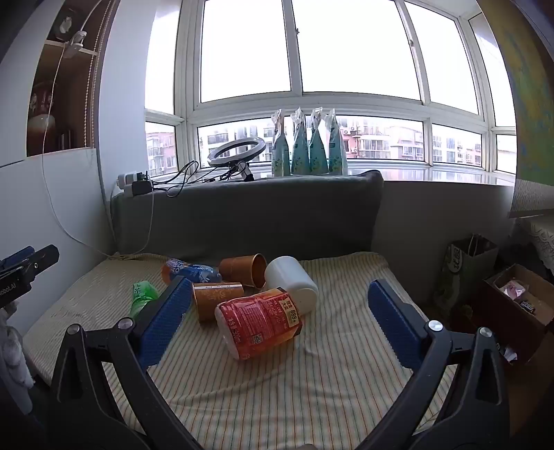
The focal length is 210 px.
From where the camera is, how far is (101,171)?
0.546 meters

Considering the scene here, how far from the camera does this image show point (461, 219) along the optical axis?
0.495m

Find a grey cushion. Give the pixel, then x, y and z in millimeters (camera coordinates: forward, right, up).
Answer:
(249,215), at (537, -74, 10)

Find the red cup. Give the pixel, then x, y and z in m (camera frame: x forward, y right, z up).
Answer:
[260,323], at (0.231, -0.021, -0.124)

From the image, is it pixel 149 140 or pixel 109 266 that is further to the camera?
pixel 149 140

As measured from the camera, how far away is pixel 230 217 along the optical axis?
1.774 ft

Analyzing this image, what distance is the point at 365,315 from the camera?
0.991 ft

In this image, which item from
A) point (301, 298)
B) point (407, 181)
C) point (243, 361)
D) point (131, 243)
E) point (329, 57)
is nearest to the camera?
point (243, 361)

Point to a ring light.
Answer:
(238,151)

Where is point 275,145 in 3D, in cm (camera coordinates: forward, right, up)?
(65.8, -1.0, 23.6)

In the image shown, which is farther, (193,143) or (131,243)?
(193,143)

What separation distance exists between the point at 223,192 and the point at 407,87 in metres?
1.415

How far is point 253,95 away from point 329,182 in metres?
0.947

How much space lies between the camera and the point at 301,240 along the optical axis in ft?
1.785

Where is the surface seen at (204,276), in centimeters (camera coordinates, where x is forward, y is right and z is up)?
(36.5, -13.6, -10.5)

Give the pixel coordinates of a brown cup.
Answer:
[214,299]

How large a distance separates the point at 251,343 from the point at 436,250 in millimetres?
616

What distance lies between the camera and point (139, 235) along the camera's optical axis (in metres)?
0.569

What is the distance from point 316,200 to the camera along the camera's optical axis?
0.516 meters

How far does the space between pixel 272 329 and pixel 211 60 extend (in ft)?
4.978

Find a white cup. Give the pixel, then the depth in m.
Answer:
[293, 280], 0.317 m

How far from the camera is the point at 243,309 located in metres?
0.239

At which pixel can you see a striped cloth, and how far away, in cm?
(277, 380), 20.7 cm
